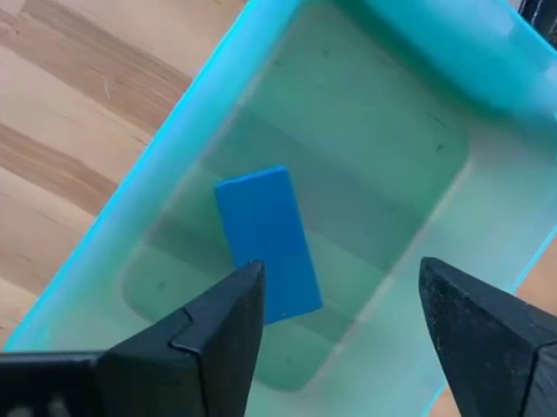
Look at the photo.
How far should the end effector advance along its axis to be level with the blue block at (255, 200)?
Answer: 4.3 centimetres
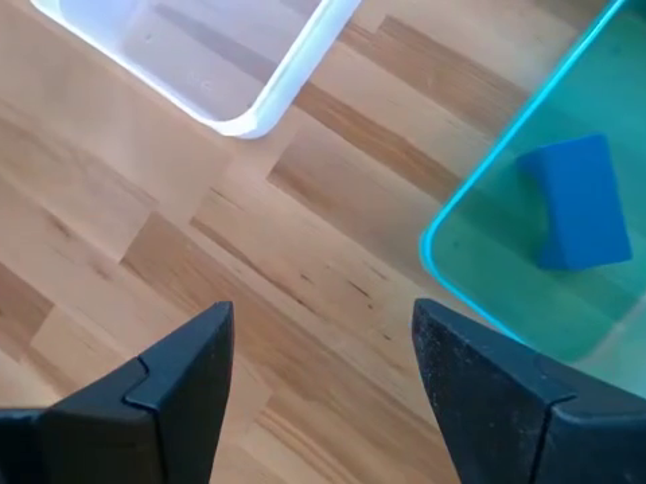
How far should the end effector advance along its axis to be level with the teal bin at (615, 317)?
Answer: 10.9 centimetres
